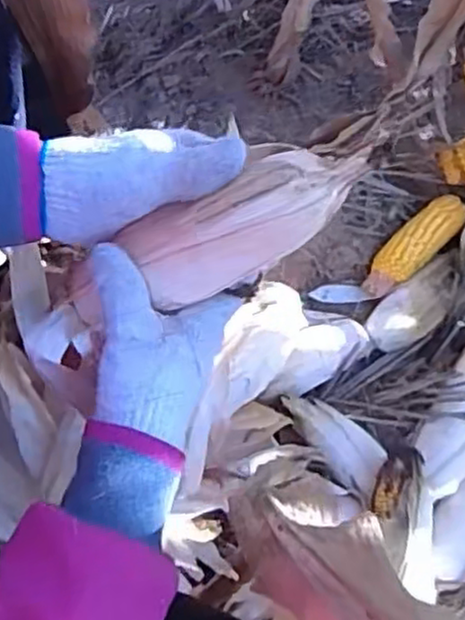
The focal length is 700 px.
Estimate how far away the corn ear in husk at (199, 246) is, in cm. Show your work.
Edge pixels: (86, 323), (365, 150)
True span ~ 18.7 cm
Span in pixels = sqrt((365 - 86)**2 + (323 - 150)**2) = 328 px
Depth = focal length * true span / span in pixels = 700 * 18.7 / 328 = 39.9 cm
